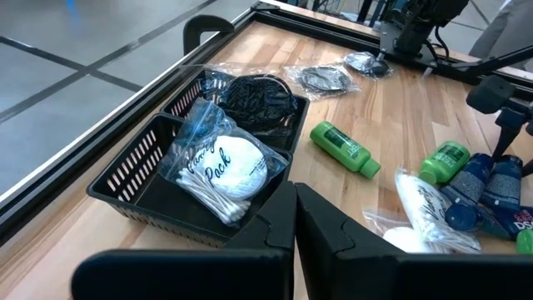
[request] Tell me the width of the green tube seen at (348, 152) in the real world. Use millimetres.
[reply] 33 mm
